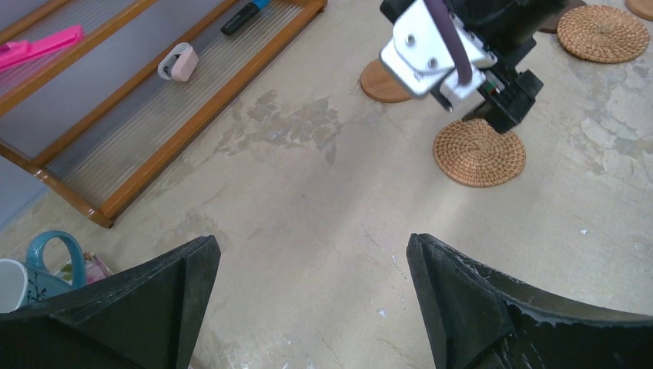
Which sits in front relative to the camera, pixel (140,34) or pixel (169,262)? pixel (169,262)
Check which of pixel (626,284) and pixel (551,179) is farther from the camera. pixel (551,179)
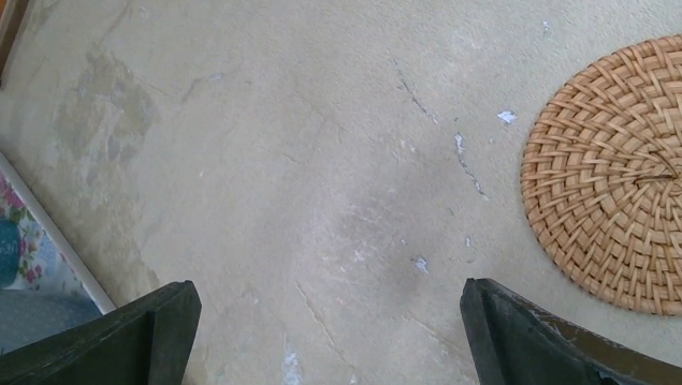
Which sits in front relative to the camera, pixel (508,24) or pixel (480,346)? pixel (480,346)
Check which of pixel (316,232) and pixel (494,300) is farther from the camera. pixel (316,232)
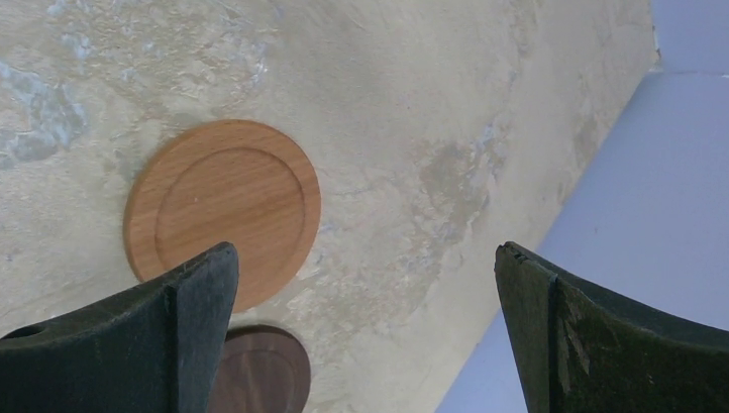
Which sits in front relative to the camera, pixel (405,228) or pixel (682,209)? pixel (405,228)
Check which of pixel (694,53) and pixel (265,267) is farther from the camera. pixel (694,53)
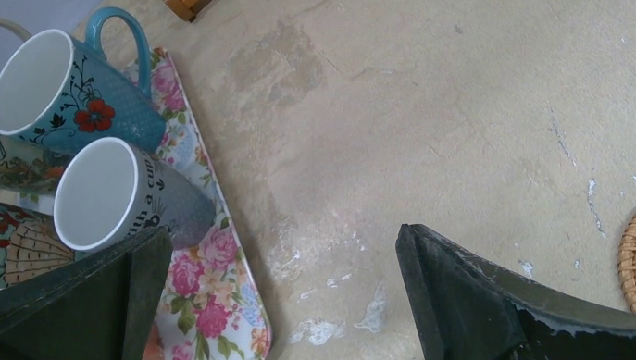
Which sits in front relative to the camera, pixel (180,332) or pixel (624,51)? pixel (624,51)
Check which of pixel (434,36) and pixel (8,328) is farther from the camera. pixel (434,36)
